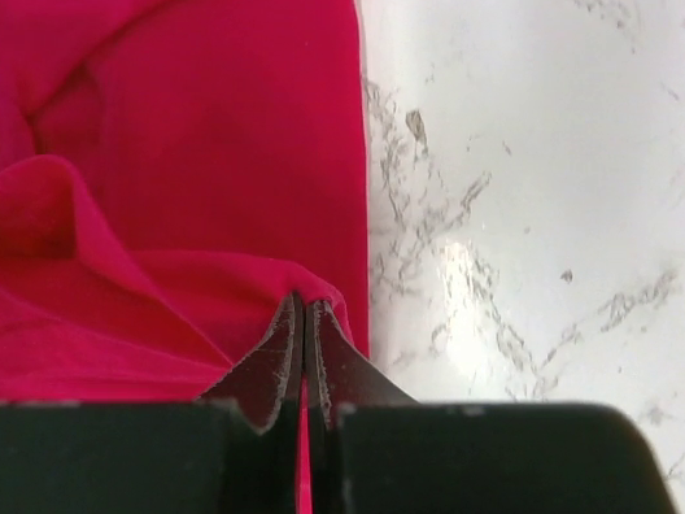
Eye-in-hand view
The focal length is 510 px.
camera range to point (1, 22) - 21 centimetres
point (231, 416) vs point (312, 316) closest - point (231, 416)
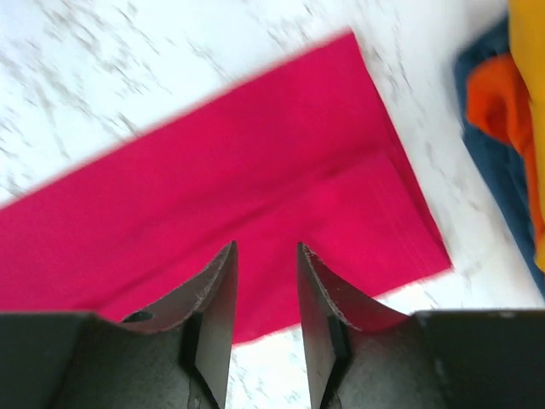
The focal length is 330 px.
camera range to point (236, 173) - 29 centimetres
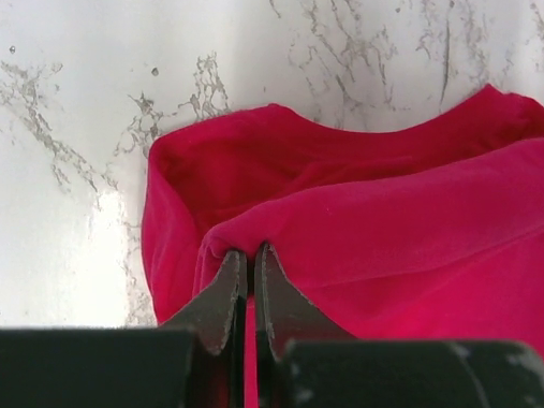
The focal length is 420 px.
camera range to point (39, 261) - 25 centimetres
